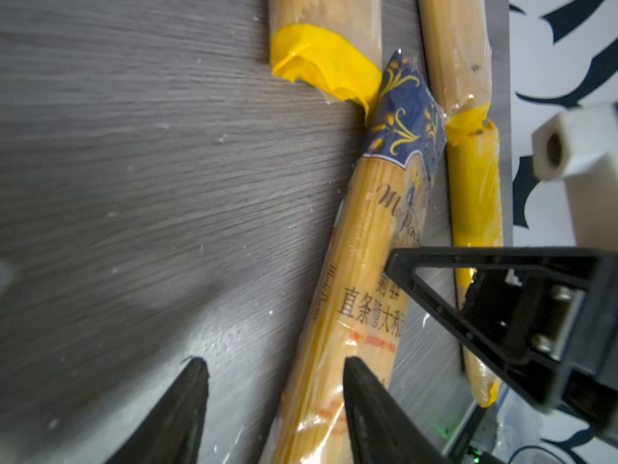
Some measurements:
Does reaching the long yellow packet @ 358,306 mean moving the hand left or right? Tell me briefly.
Easy: right.
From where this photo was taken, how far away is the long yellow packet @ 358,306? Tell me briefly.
Estimated at 14.2 cm.
